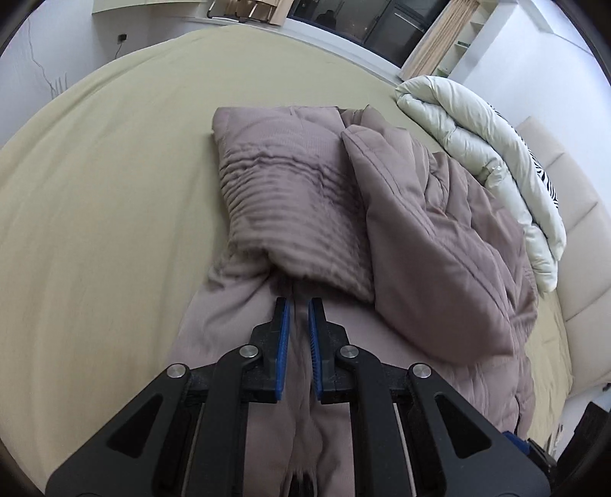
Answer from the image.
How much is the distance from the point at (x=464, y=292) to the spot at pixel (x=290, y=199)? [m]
0.116 m

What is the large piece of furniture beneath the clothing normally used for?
It is normally used for sleeping and resting.

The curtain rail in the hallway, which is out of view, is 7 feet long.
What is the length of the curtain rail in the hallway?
7 feet

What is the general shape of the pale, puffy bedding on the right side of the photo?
It is folded over into a thick, rounded roll.

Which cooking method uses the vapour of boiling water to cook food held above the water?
Steaming

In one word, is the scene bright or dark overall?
Bright

